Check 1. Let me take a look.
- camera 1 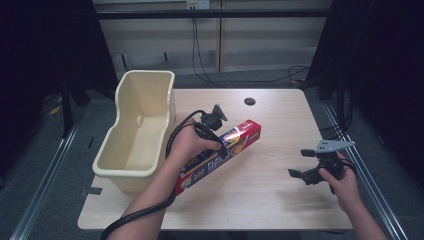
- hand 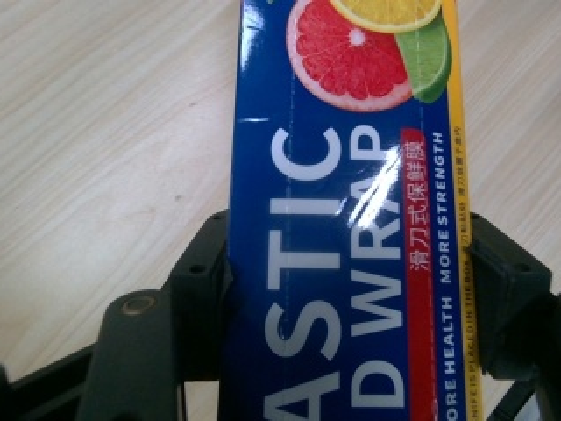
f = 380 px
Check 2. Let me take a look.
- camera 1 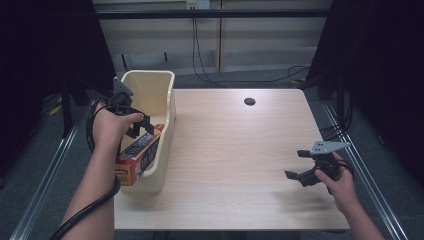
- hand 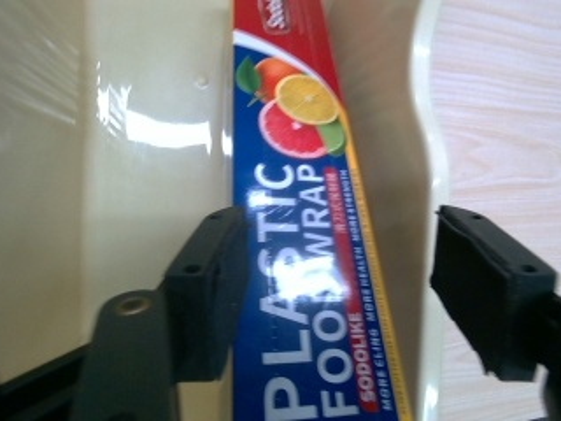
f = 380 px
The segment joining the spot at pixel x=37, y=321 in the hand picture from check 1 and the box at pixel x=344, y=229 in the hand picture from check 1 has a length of 18 cm.
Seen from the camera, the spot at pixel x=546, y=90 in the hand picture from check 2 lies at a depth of 33 cm.
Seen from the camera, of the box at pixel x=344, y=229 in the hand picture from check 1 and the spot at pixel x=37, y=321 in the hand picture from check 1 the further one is the spot at pixel x=37, y=321 in the hand picture from check 1.
